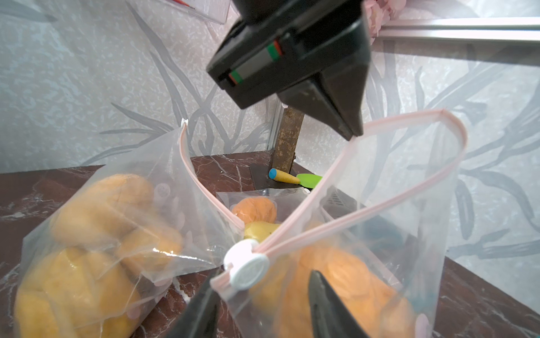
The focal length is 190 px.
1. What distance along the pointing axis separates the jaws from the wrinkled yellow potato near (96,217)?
6.5 cm
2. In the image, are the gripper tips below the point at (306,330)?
no
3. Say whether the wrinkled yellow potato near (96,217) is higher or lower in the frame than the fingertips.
higher
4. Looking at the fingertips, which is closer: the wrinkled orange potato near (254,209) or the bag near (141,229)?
the bag
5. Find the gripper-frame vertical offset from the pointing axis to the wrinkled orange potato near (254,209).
down 9.0 cm
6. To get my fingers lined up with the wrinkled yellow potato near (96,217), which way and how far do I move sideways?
left 14.4 cm
